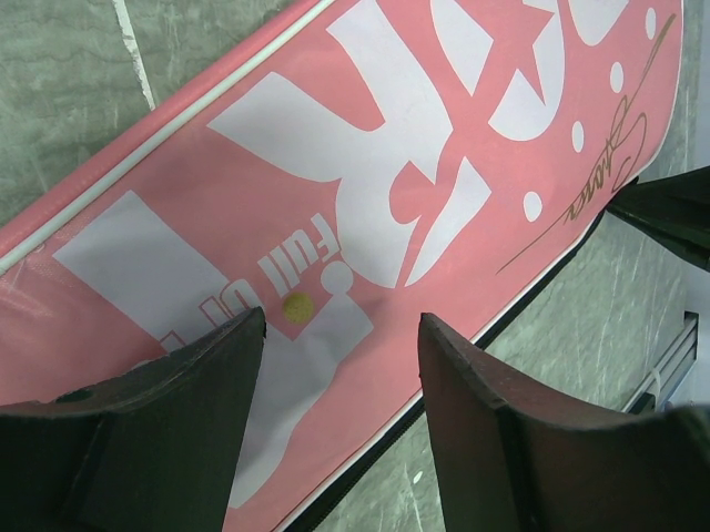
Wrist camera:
<question>What is the direct line distance between the spot at pixel [507, 403] and the spot at pixel [307, 278]?
(A) 10 cm
(B) 22 cm</question>
<answer>A</answer>
<question>Estimate the camera's range to the spot at pixel [475, 163].
(A) 20 cm
(B) 37 cm
(C) 69 cm</question>
<answer>A</answer>
<question>Depth reading at the spot at pixel [534, 154]?
(A) 23 cm
(B) 37 cm
(C) 14 cm
(D) 61 cm</question>
<answer>A</answer>
<question>Is the spot at pixel [509, 102] farther from the camera than the spot at pixel [307, 278], or is it the other way around?
(A) the spot at pixel [509, 102]
(B) the spot at pixel [307, 278]</question>
<answer>A</answer>
<question>closer to camera: the spot at pixel [392, 316] or the spot at pixel [507, 403]?
(A) the spot at pixel [507, 403]
(B) the spot at pixel [392, 316]</question>
<answer>A</answer>
<question>For this image, is the spot at pixel [235, 94] less than 30 cm away from the camera?
(A) No
(B) Yes</question>
<answer>B</answer>
<question>how far apart the spot at pixel [509, 102] and the spot at pixel [475, 163]
(A) 4 cm
(B) 2 cm</question>
<answer>A</answer>
